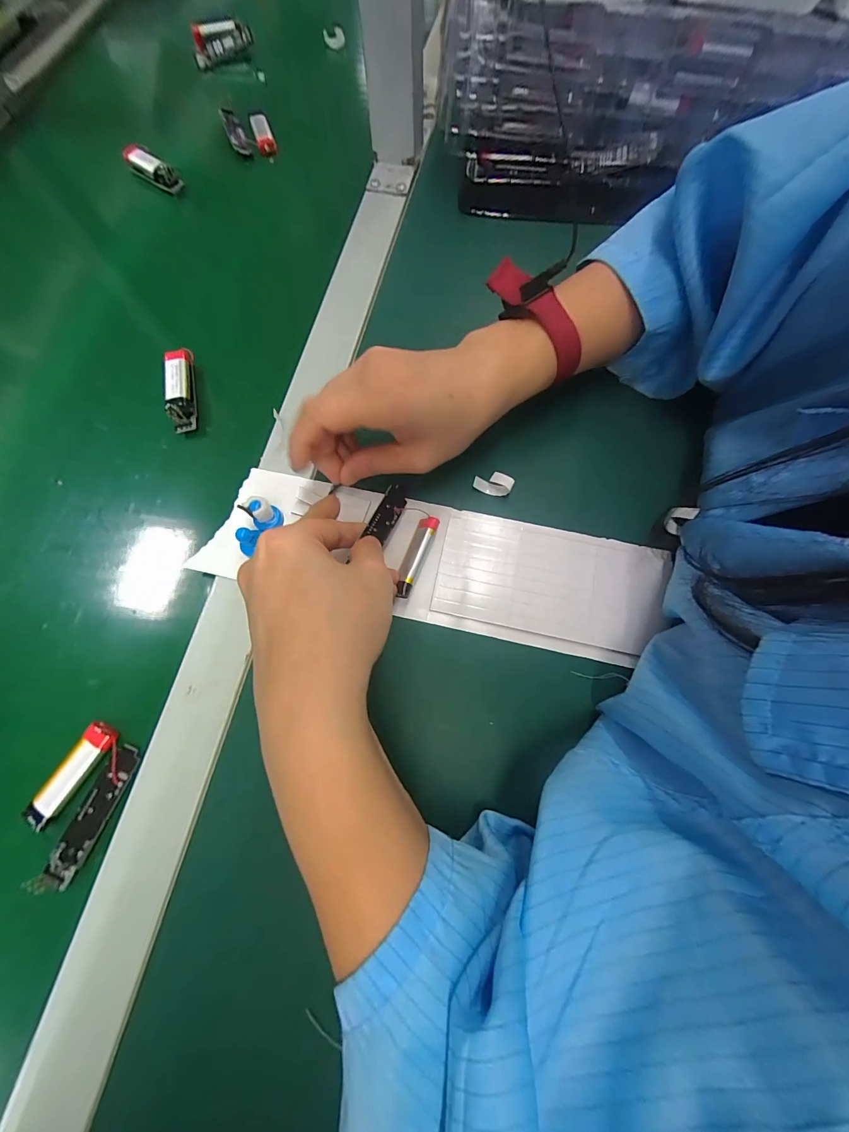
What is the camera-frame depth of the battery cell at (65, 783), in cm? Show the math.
Edge pixels: (109, 725), (29, 825)
Real span across the view ≈ 7.3 cm
Span in pixels = √((109 - 29)² + (825 - 725)²) = 128 px
Focal length ≈ 380 px
Depth = focal length · real span / span in pixels = 380 · 7.3 / 128 = 21.7 cm
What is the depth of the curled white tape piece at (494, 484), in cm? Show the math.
Edge pixels: (474, 478), (512, 488)
Real span across the view ≈ 2.7 cm
Span in pixels = √((512 - 474)² + (488 - 478)²) = 39 px
Depth = focal length · real span / span in pixels = 380 · 2.7 / 39 = 26.3 cm
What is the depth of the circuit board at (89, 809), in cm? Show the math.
Edge pixels: (135, 748), (39, 895)
Real span across the view ≈ 9.8 cm
Span in pixels = √((135 - 39)² + (895 - 748)²) = 176 px
Depth = focal length · real span / span in pixels = 380 · 9.8 / 176 = 21.2 cm
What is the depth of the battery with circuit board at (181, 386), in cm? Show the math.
Edge pixels: (176, 350), (183, 434)
Real span across the view ≈ 6.4 cm
Span in pixels = √((183 - 176)² + (434 - 350)²) = 84 px
Depth = focal length · real span / span in pixels = 380 · 6.4 / 84 = 29.0 cm
